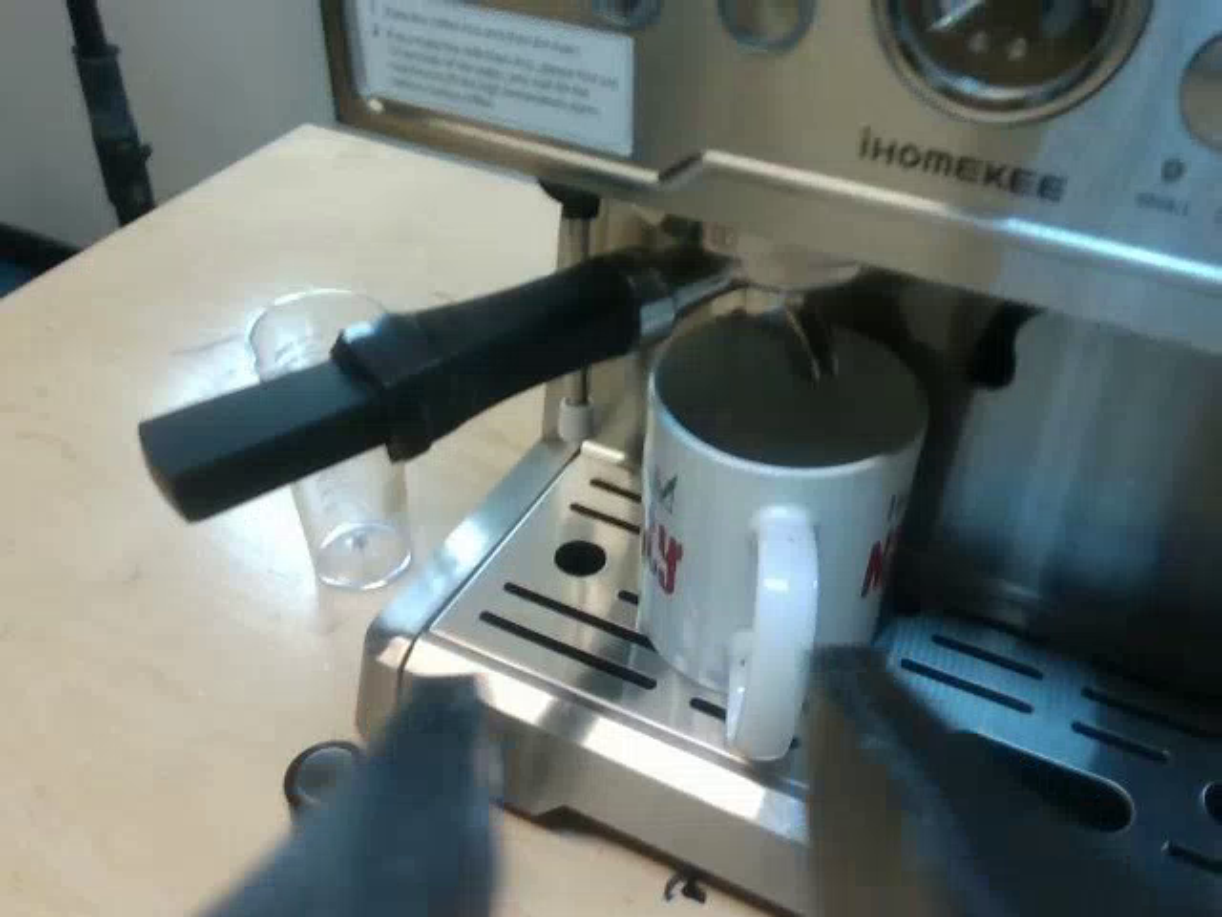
Depth-wise, the drip tray or the white mug: which comes first? Use a full sentence.

For the drip tray versus the white mug, closer to the camera is the white mug.

How far does the white mug extend at its longest? Use a full sentence.

Measured end to end, the white mug is approximately 11.1 cm.

Compared to 5.7 cm, is the white mug wider? Return a boolean.

True

